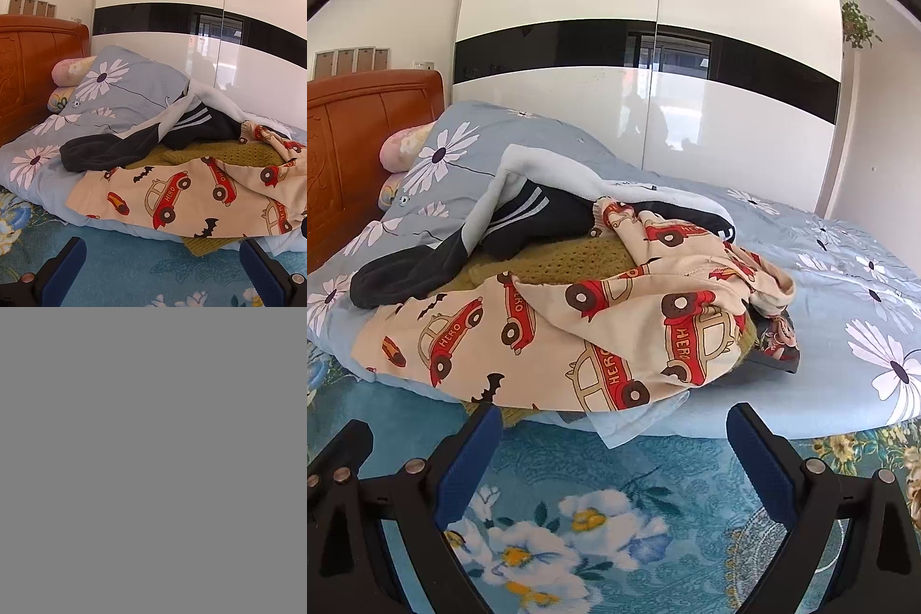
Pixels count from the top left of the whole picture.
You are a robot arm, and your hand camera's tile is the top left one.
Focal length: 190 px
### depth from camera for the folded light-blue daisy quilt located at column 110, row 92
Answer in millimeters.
676

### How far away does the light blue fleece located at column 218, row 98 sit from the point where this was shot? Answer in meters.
0.367

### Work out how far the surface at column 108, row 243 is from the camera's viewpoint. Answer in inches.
10.8

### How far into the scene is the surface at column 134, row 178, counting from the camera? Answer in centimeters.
31.3

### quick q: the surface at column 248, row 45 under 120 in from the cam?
yes

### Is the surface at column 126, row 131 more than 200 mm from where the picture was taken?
yes

